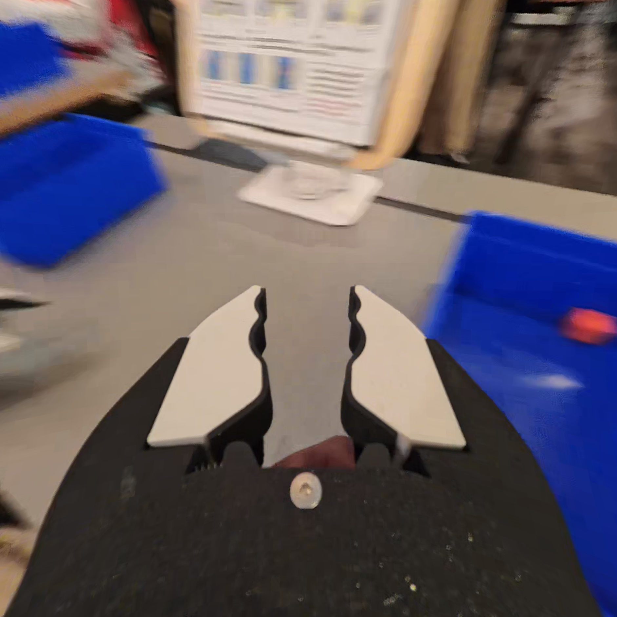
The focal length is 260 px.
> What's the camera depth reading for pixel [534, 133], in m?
It's roughly 2.135 m from the lens.
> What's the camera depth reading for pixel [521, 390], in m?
It's roughly 0.271 m from the lens.
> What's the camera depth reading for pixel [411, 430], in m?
It's roughly 0.063 m from the lens.
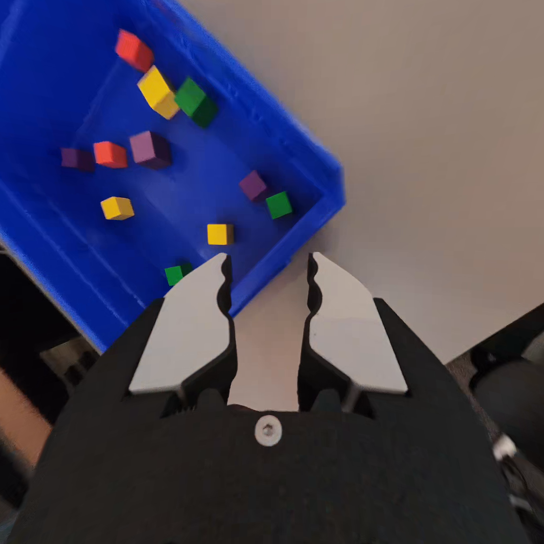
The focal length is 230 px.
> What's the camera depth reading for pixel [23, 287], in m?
It's roughly 0.424 m from the lens.
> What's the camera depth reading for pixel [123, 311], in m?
It's roughly 0.208 m from the lens.
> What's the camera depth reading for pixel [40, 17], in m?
It's roughly 0.188 m from the lens.
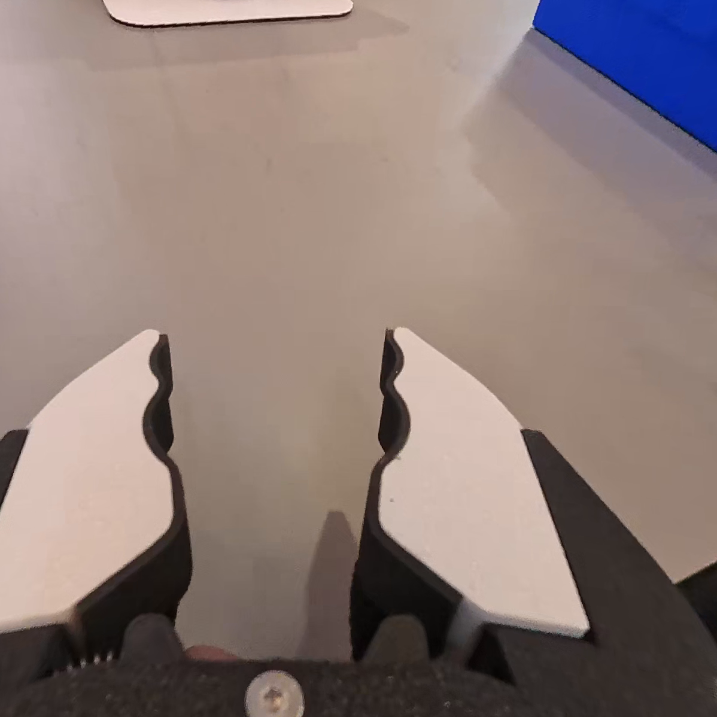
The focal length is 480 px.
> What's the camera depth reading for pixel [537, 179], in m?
It's roughly 0.342 m from the lens.
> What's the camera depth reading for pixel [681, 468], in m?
It's roughly 0.222 m from the lens.
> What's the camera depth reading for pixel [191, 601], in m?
It's roughly 0.145 m from the lens.
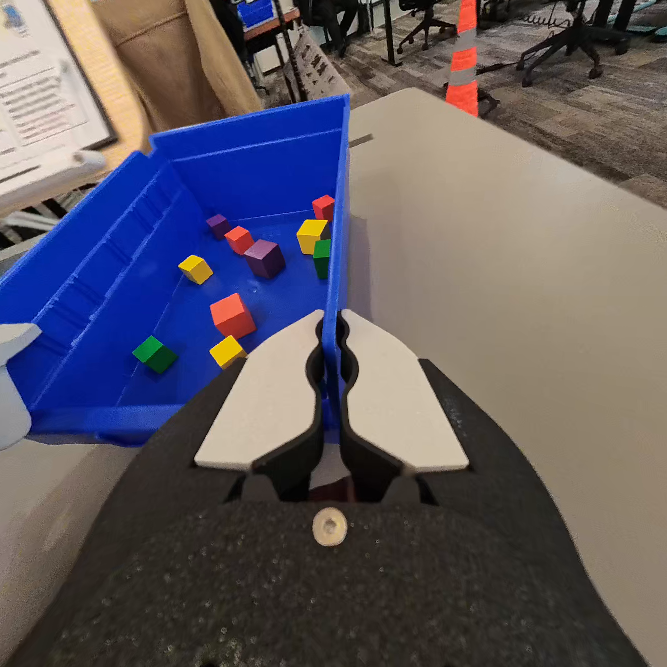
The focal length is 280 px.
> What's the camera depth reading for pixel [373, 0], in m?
It's roughly 4.547 m from the lens.
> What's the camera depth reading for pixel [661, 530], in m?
It's roughly 0.122 m from the lens.
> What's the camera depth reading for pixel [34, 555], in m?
It's roughly 0.191 m from the lens.
